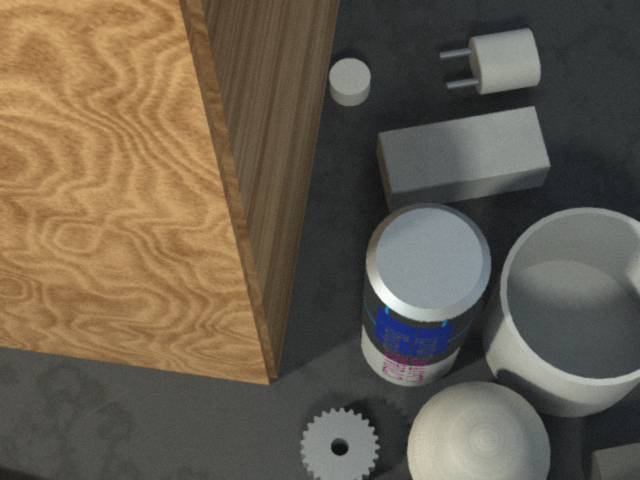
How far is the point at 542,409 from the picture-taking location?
24.07 inches

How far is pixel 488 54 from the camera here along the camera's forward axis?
25.98 inches

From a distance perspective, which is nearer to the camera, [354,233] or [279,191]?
[279,191]

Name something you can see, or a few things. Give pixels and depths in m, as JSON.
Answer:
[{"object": "ball", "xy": [478, 436], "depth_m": 0.546}, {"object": "can", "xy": [421, 291], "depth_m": 0.501}]

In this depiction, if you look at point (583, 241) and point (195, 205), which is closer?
point (195, 205)

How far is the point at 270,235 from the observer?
1.610ft

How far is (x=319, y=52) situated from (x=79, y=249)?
0.21 meters

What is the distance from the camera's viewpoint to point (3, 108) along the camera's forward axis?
333 mm

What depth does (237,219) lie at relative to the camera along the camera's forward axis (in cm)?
40.3

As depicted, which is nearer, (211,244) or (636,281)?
(211,244)

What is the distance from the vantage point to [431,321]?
501mm

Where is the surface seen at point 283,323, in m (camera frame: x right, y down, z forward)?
(-0.019, 0.043, 0.616)

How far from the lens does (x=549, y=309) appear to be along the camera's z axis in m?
0.63

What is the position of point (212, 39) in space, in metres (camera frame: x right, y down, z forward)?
(-0.026, -0.049, 0.291)

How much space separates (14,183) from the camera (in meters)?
0.39

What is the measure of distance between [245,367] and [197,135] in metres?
0.28

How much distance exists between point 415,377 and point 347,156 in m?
0.14

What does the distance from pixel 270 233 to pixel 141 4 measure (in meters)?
0.23
